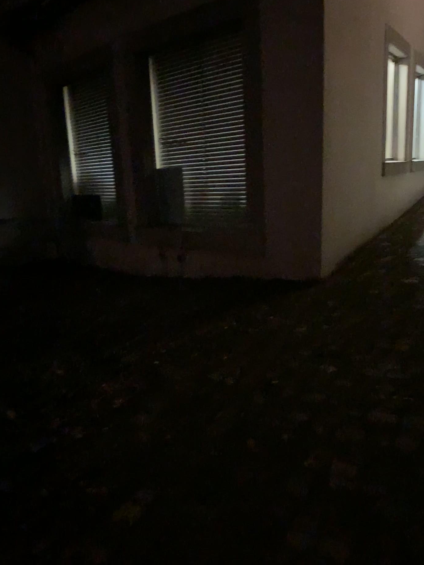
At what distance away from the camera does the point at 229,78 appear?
4281 mm

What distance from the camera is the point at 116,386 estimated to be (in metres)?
2.60

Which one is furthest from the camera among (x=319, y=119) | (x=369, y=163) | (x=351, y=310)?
(x=369, y=163)

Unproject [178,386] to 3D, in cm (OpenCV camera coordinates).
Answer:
(-17, 54, 251)

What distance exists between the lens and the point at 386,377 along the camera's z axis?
2.32 metres

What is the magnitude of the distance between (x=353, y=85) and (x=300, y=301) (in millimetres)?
2047

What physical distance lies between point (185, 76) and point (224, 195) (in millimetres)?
1226

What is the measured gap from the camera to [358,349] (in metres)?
2.64

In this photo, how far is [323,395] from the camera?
224cm

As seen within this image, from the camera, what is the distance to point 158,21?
4.37 m

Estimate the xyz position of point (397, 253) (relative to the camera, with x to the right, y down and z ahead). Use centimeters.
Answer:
(162, -26, 428)

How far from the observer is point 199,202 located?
16.2 feet

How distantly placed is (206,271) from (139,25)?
94.9 inches

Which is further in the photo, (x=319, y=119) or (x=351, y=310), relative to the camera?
(x=319, y=119)

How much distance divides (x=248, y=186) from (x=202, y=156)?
0.86m

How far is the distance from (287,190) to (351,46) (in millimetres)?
1366

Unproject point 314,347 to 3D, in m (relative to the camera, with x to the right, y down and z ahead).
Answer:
(0.57, 0.36, 2.74)

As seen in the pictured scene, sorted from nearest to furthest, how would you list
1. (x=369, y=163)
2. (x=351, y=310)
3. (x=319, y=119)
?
(x=351, y=310) < (x=319, y=119) < (x=369, y=163)

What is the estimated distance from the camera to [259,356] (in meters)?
2.73

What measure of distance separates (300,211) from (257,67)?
46.5 inches

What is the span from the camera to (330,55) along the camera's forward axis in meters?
3.68

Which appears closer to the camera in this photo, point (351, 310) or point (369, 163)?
point (351, 310)
